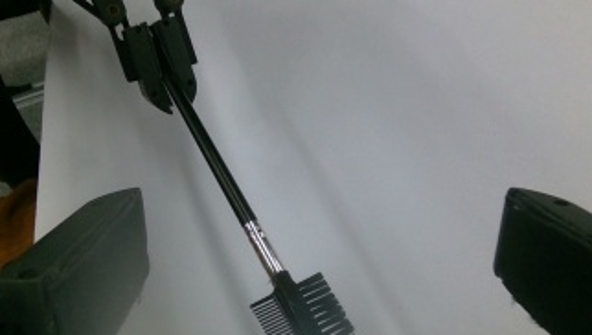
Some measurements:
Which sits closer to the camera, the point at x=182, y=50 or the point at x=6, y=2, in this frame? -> point at x=182, y=50
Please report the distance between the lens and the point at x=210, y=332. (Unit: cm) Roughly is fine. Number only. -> 19
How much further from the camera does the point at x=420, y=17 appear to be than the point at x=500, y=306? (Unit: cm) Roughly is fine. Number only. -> 11
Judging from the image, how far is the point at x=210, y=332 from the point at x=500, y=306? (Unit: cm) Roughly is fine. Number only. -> 13
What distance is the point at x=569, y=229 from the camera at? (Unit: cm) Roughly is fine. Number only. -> 7
